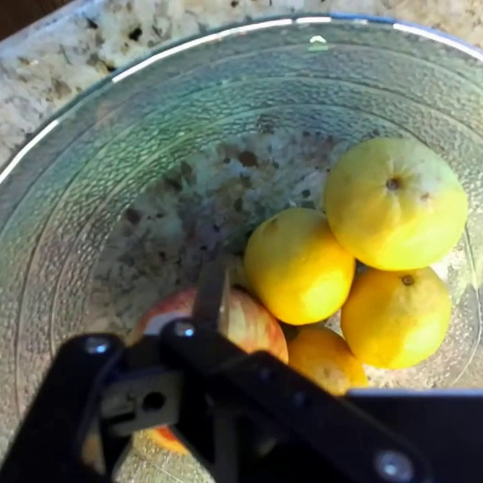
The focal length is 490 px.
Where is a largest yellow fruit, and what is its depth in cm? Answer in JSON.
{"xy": [396, 202], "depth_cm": 20.5}
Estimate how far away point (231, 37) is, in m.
0.161
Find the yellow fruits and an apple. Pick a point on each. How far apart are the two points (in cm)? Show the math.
Yellow fruits: pixel (396, 318), depth ≈ 24.9 cm
Apple: pixel (255, 322), depth ≈ 23.5 cm
Offset across the image ≈ 7.1 cm
Depth offset = 24.9 - 23.5 = 1.4 cm
Straight-line distance = √(offset across the image² + depth offset²) = √(7.1² + 1.4²) = 7.2 cm
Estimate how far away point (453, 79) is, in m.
0.195
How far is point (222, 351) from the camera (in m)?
0.106
